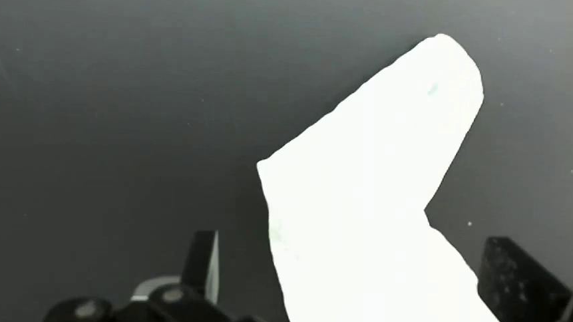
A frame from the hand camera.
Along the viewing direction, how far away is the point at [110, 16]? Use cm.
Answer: It's about 35.1 cm away.
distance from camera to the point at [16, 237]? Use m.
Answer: It's about 0.393 m away.
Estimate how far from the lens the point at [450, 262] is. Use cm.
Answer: It's about 36.3 cm away.
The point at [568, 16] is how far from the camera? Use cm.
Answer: Maybe 33.0 cm.
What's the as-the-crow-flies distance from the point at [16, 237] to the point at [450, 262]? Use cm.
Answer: Approximately 34.7 cm.
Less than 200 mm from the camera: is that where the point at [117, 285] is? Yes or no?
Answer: no
